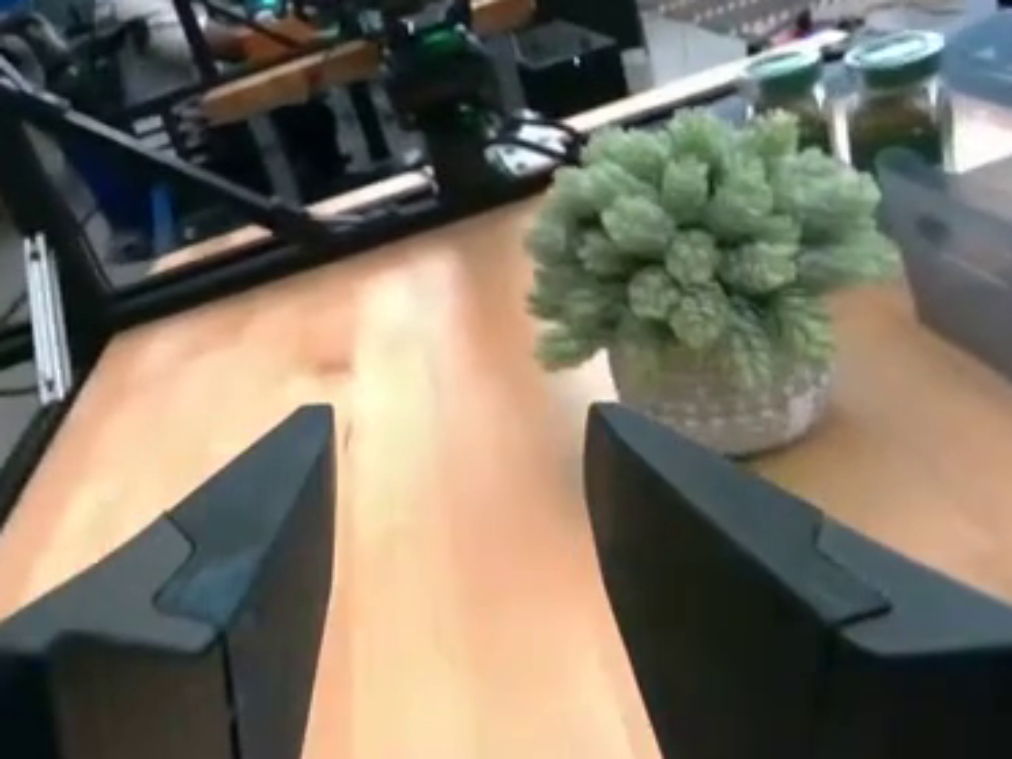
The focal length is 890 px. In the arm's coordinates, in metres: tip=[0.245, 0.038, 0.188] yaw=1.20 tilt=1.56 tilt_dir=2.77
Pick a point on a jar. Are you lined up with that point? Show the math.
Jar: pixel (899, 115)
Spot straight below the gripper: below the picture
Offset right in the picture ≈ 0.233 m
Offset up in the picture ≈ 0.359 m
Picture right, in the arm's axes = (cos(yaw), sin(yaw)) = (cos(1.20), sin(1.20)) = (0.362, 0.932)
Picture up, in the arm's axes = (-sin(yaw), cos(yaw)) = (-0.932, 0.362)
Move = offset right * picture right + offset up * picture up = 0.233 * (0.362, 0.932) + 0.359 * (-0.932, 0.362) = (-0.250, 0.347) m
Target = tip + move = (0.245, 0.038) + (-0.250, 0.347) = (-0.005, 0.385) m
Distance to move = sqrt((-0.250)^2 + 0.347^2) = 0.428 m
Lined up (within 0.02 m)? 0.428 >= 0.02, so no
